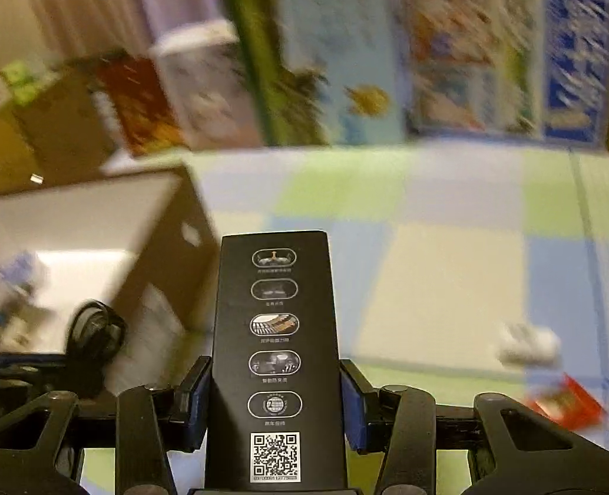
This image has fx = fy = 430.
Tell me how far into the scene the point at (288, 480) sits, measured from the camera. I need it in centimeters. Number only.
10.3

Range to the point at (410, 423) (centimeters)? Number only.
8.0

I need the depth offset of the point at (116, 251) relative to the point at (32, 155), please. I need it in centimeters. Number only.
-54.7

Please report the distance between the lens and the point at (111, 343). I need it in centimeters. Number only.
21.4

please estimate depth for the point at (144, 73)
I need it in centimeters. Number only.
60.6

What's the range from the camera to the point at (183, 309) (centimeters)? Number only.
39.9

